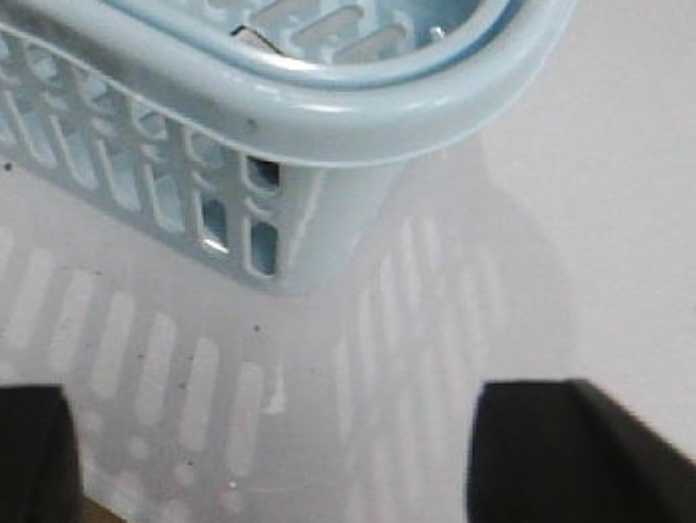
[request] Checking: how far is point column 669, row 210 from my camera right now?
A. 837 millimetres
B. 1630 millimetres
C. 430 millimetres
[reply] C
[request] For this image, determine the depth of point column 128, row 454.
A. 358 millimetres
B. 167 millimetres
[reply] A
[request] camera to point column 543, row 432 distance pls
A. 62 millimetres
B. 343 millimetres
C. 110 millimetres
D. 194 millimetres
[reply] C
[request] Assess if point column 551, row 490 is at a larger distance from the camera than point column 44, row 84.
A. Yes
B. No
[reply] B
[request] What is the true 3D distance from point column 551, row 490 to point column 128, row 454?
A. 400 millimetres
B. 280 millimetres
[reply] B
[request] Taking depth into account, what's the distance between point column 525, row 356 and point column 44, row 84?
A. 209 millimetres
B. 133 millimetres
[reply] A
